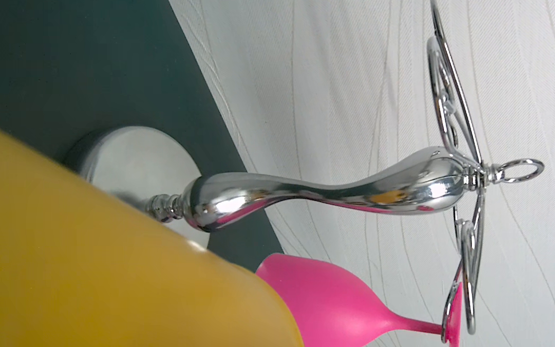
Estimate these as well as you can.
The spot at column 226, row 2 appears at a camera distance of 509 mm.
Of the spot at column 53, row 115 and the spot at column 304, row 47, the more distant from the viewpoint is the spot at column 304, row 47.
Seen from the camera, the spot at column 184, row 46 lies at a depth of 491 mm.
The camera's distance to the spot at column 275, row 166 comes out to 595 mm.
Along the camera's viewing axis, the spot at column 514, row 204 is 451 mm out.
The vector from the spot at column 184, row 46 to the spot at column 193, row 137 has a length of 105 mm.
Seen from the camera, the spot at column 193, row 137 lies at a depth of 471 mm.
